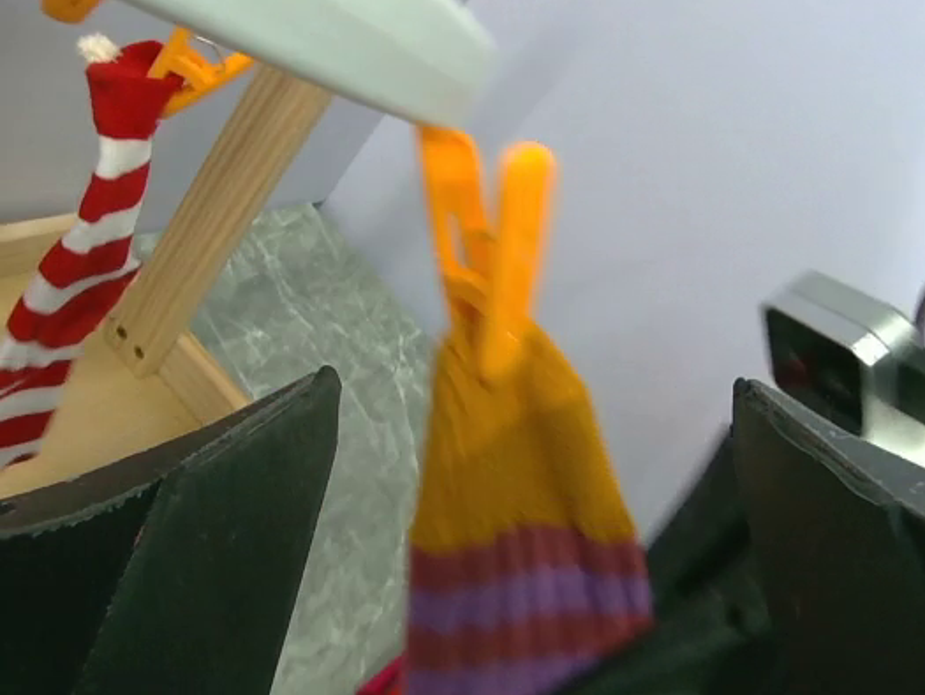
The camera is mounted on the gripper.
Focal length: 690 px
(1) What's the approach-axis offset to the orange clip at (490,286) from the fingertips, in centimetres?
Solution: Around 2 centimetres to go.
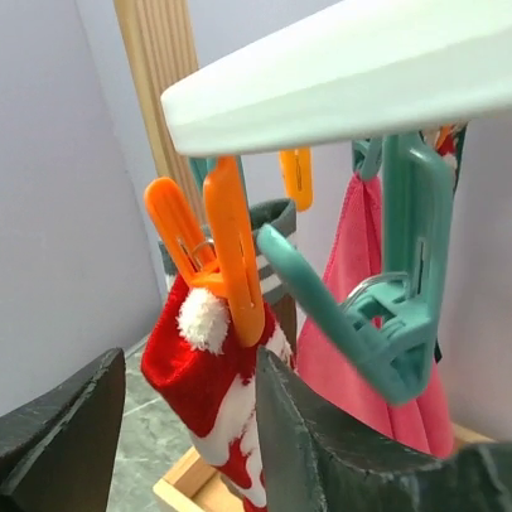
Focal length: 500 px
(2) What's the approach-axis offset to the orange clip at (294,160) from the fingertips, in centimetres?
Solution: Around 16 centimetres to go.
